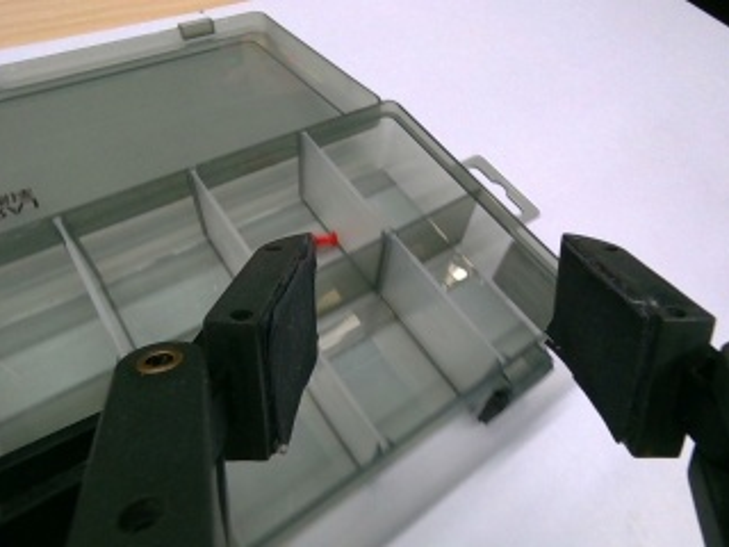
Operator: Would you say the spot at pixel column 629, row 434 is behind the spot at pixel column 584, row 452, depth-wise, from the camera's view?
Robot: no
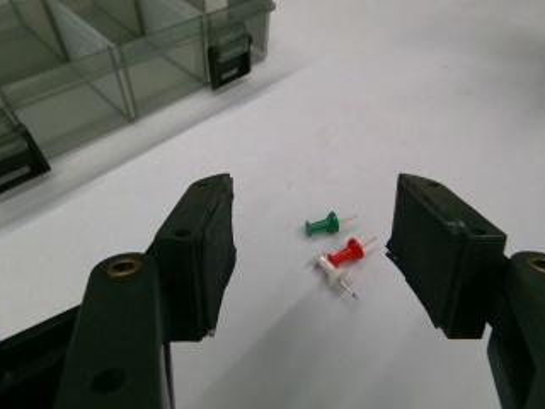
Operator: Would you say the spot at pixel column 229, row 31 is behind the spot at pixel column 234, row 305, depth-wise, from the camera's view?
Robot: yes
